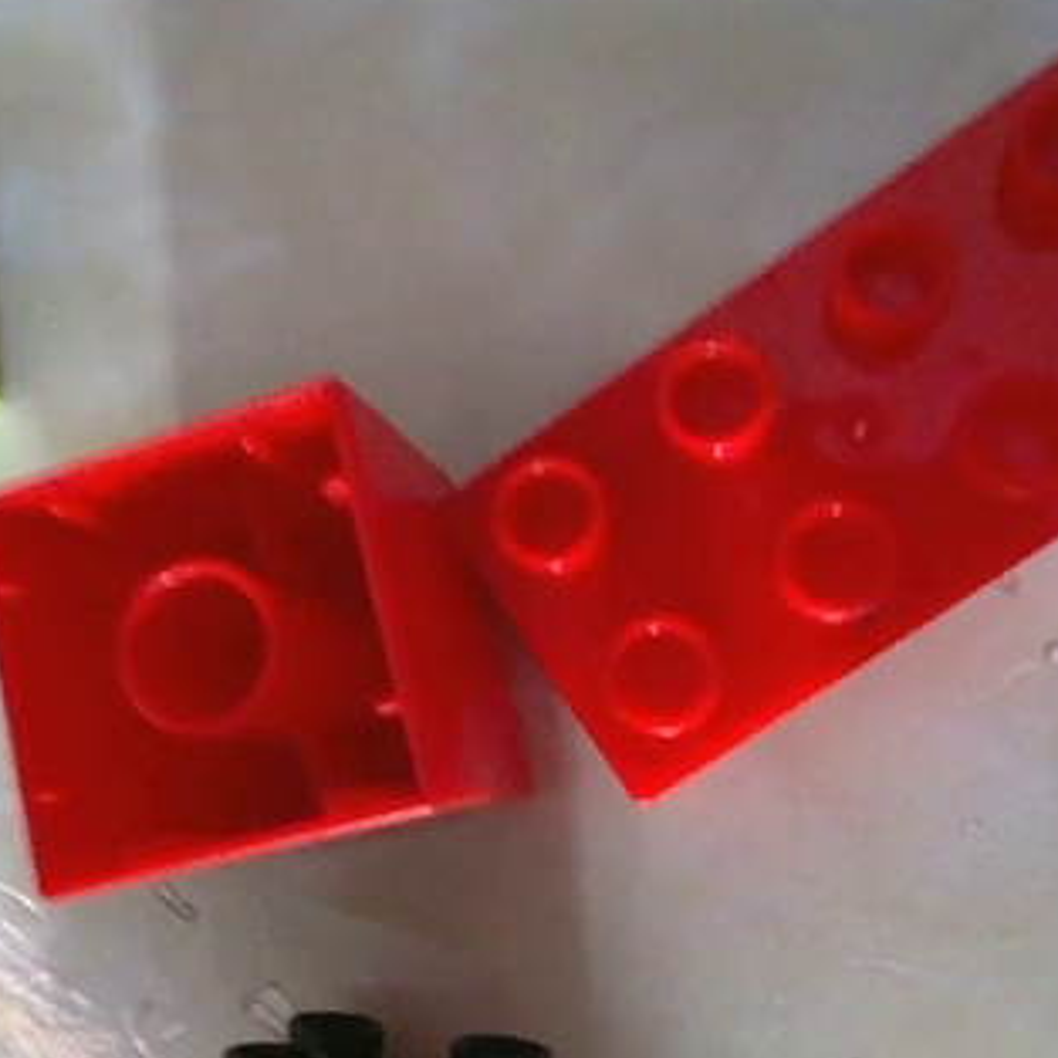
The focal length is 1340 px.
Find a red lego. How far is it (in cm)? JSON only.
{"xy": [1049, 305], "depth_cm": 9.9}
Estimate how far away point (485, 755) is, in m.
0.107
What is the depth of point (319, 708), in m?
0.095
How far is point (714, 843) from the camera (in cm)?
12.5
